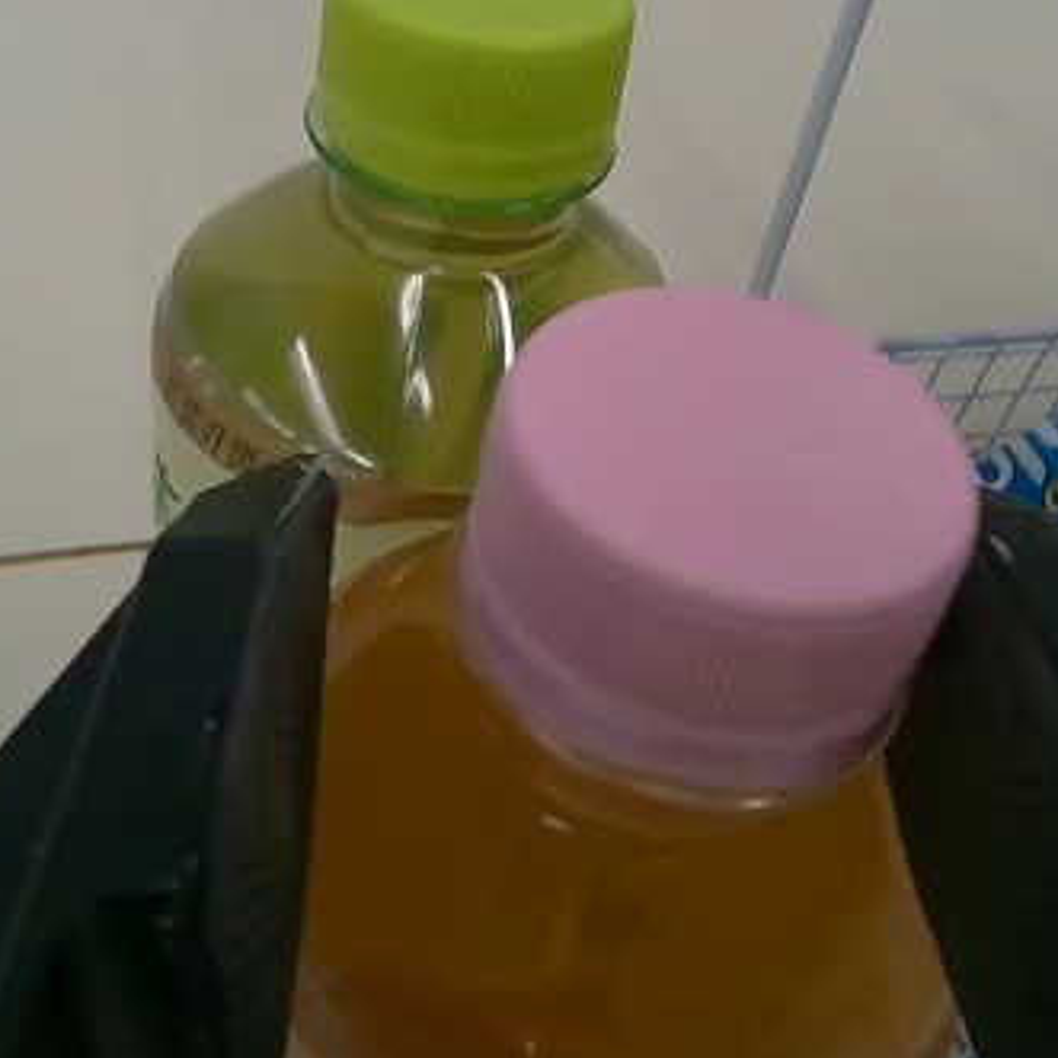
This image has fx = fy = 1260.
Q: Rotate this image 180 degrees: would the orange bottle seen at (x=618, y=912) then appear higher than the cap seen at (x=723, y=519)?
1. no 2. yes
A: 2
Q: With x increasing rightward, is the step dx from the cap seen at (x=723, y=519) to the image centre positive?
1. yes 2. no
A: 2
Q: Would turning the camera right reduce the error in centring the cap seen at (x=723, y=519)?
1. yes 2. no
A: 1
